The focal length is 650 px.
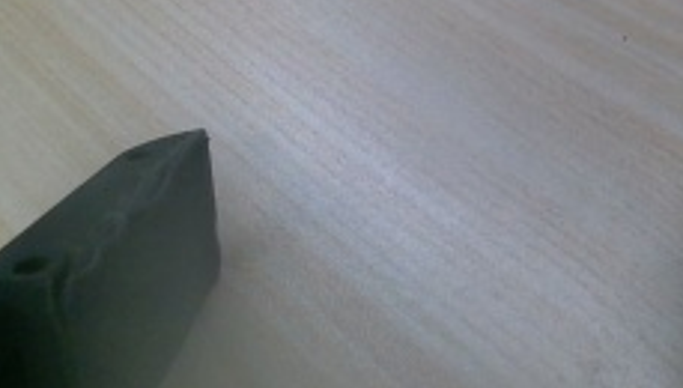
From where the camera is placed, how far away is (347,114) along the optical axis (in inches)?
4.90

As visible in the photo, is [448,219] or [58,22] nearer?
[448,219]

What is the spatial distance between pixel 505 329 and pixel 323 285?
3.1cm

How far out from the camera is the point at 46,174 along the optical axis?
12.3 centimetres

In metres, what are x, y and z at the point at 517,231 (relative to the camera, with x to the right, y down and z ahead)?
(0.031, 0.007, 0.113)

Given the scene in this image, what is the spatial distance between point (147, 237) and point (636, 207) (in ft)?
0.274

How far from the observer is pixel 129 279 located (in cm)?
7.5

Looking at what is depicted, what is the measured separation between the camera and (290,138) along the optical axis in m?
0.123

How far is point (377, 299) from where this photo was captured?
0.110 meters

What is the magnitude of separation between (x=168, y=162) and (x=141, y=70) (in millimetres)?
52

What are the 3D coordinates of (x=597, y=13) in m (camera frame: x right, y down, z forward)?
(0.055, -0.039, 0.131)

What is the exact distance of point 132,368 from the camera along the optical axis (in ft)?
0.254

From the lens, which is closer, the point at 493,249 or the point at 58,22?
the point at 493,249

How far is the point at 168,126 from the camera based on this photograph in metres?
0.126

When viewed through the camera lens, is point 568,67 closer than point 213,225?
No

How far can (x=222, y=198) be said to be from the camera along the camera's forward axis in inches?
4.72

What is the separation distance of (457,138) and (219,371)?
5.7 cm

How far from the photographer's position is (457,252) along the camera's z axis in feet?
0.369

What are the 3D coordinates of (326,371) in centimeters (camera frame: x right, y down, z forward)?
(-0.2, 2.8, 10.7)

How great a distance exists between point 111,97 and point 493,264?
0.256 ft
